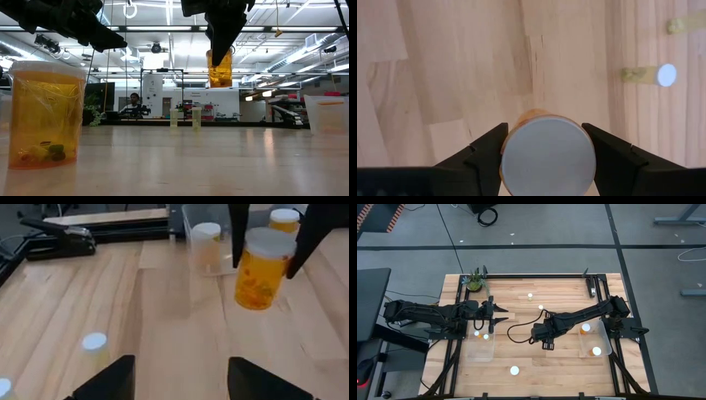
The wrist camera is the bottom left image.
side shift to align with the white cap at column 269, row 242 ... right 8.4 cm
the white cap at column 269, row 242 forward separation from the jaw tips along the tool axis ... 18.3 cm
Up/down (gripper camera) from the gripper axis to the white cap at column 269, row 242 ... up
